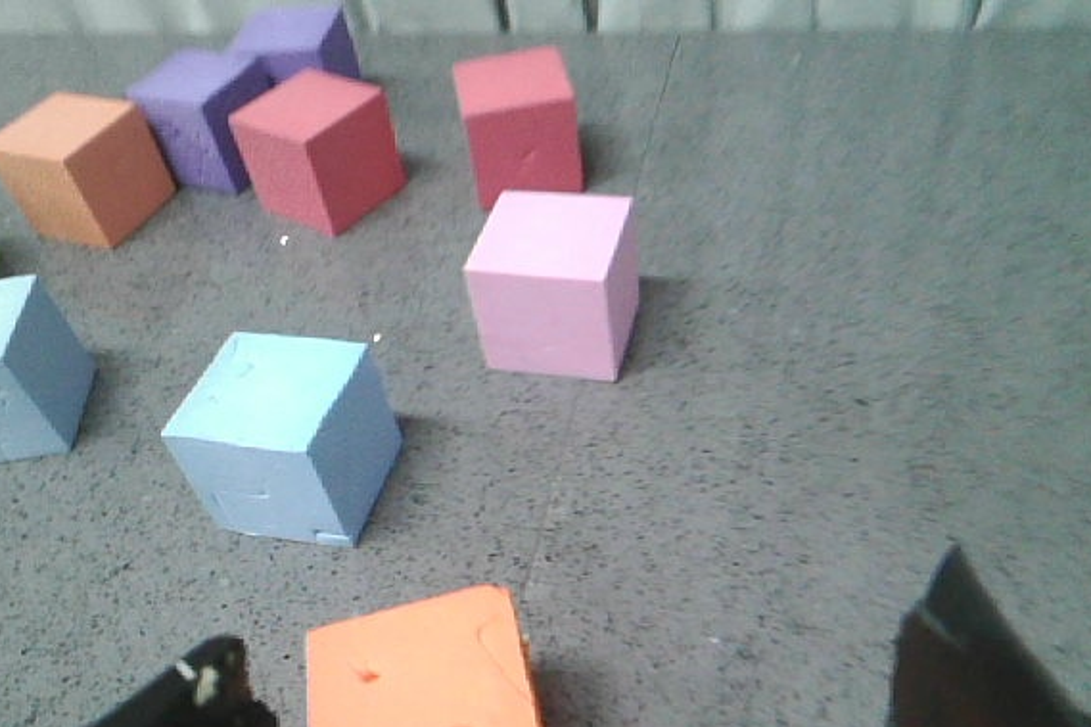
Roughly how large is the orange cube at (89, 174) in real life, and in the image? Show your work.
True size ≈ 8.9 cm
Edge pixels: (41, 101), (129, 234)
Apparent size = sqrt((129 - 41)^2 + (234 - 101)^2) = 159 px
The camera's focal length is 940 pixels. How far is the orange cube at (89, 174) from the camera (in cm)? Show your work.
Distance = focal length * true size / apparent size = 940 * 8.9 / 159 = 52.6 cm
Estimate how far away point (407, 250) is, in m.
0.519
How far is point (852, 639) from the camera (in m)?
0.333
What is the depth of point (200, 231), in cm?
55.4
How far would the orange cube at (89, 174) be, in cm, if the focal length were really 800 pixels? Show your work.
Distance = focal length * true size / apparent size = 800 * 8.9 / 159 = 44.8 cm
